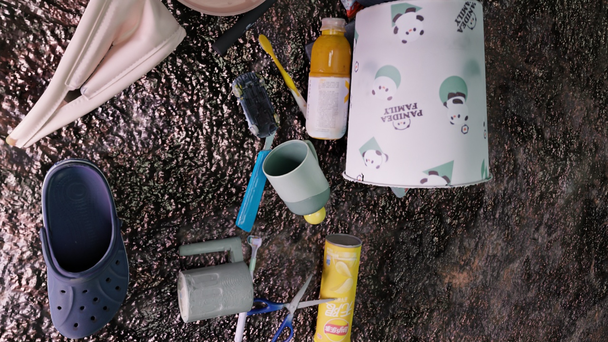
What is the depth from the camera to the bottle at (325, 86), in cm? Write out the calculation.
Opposite edges: (334, 17), (324, 139)
True span across the line of sight ≈ 19.8 cm
Apparent span = sqrt((334 - 324)^2 + (139 - 17)^2) = 122 px
Focal length ≈ 440 px
Distance = focal length * true span / apparent span = 440 * 19.8 / 122 = 71.4 cm
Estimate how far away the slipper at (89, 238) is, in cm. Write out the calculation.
Opposite edges: (72, 159), (95, 332)
True span across the line of sight ≈ 23.6 cm
Apparent span = sqrt((95 - 72)^2 + (332 - 159)^2) = 175 px
Distance = focal length * true span / apparent span = 440 * 23.6 / 175 = 59.3 cm
